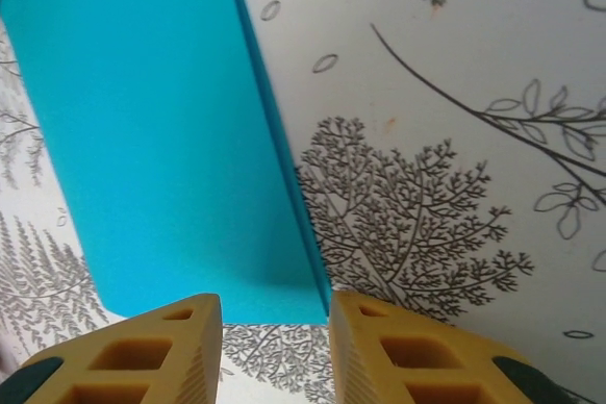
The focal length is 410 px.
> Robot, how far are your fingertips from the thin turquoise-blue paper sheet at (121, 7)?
I'd put it at 8.4 centimetres.
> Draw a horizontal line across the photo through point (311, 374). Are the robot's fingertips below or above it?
In the photo, the robot's fingertips are above point (311, 374).
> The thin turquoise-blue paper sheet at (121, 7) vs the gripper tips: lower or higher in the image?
The thin turquoise-blue paper sheet at (121, 7) is higher in the image.
